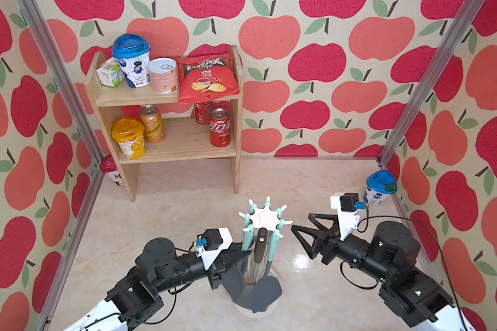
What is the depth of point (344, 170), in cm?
119.5
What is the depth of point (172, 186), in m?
1.15
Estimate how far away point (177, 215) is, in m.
1.06
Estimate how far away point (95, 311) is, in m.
0.51
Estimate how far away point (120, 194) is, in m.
1.12
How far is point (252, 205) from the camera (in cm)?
59.0
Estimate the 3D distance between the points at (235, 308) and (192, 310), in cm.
12.4
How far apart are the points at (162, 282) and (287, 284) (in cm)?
48.7
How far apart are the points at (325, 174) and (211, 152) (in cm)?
49.5
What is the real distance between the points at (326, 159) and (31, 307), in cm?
115.8
